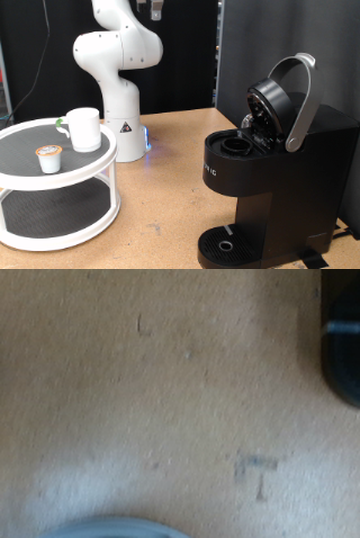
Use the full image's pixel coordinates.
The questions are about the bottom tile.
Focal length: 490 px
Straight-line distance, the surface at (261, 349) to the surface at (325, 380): 0.074 metres.
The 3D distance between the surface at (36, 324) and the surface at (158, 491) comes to 0.221 metres.
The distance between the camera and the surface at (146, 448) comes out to 0.522 metres.
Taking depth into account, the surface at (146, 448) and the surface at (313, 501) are 0.183 metres apart.
